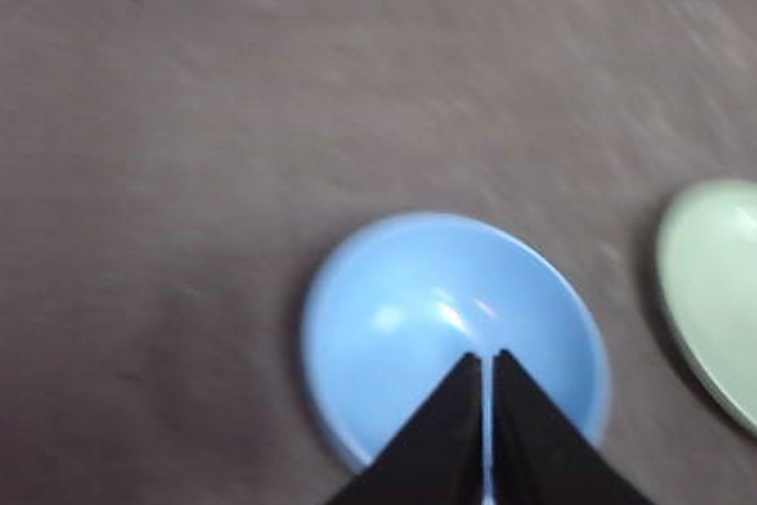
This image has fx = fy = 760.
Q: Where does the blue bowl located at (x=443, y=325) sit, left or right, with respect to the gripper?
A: left
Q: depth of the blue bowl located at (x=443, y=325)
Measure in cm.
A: 38
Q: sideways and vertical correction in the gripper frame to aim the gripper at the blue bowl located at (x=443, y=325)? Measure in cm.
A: left 2 and down 12
